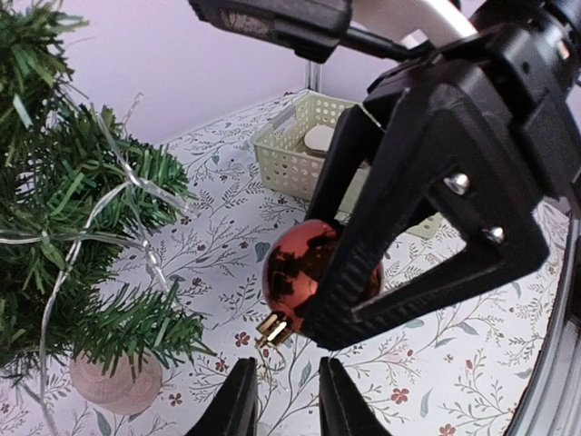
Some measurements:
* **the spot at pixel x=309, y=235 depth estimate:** 11.2 cm
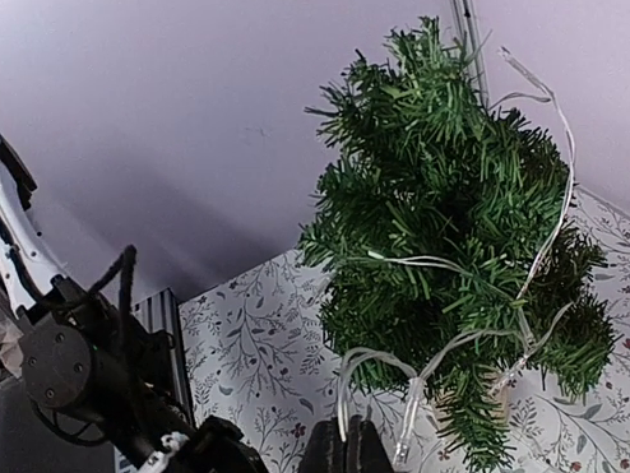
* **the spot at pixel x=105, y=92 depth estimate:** 62.2 cm
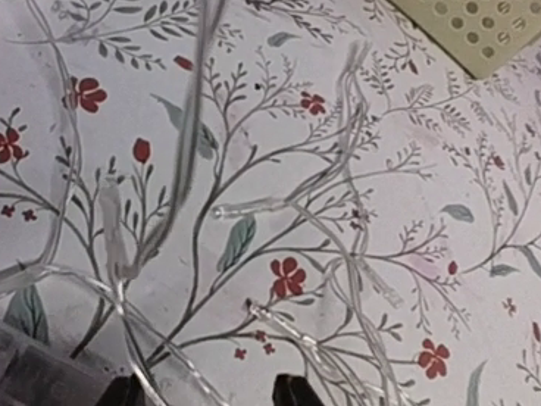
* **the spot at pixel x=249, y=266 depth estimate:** 16.8 cm
